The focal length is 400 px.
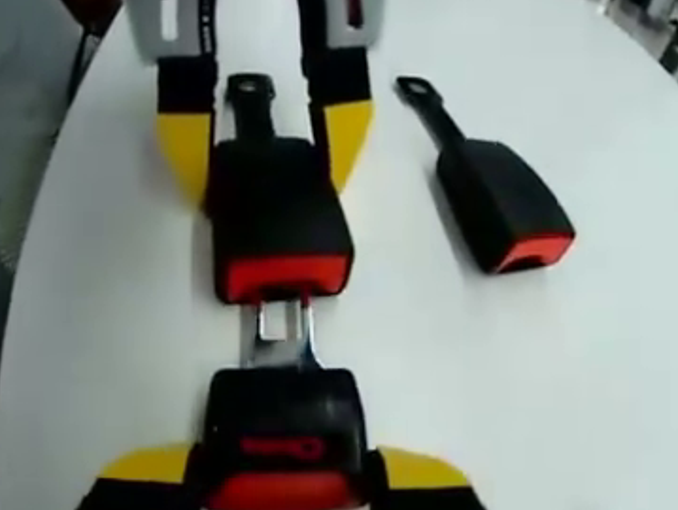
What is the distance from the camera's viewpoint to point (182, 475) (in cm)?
7.9

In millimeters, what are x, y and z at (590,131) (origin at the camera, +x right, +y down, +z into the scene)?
(238, -115, 306)

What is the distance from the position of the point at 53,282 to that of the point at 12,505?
96 mm

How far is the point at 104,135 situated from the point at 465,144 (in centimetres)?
19.5

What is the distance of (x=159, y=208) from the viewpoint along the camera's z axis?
0.167 m

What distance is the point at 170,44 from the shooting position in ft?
0.396

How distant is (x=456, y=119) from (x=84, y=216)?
23.0 centimetres

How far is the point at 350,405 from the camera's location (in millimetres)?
117

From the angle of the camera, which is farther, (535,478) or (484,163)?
(484,163)

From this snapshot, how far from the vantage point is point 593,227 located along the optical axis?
22.7cm

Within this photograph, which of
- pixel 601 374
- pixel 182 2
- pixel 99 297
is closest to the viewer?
pixel 182 2

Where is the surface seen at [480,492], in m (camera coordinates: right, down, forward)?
(0.059, 0.089, 0.128)

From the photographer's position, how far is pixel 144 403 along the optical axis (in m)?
0.121

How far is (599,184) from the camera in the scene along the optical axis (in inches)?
10.21

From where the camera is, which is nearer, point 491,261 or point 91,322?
point 91,322

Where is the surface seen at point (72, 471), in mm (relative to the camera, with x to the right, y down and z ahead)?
(-89, 76, 101)

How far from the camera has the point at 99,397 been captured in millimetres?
118

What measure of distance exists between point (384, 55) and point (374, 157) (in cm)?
12.7

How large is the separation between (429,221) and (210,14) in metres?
0.136

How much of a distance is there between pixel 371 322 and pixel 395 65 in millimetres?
211

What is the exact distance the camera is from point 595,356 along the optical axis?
17.3cm

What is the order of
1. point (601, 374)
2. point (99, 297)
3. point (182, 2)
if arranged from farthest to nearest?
point (601, 374) → point (99, 297) → point (182, 2)
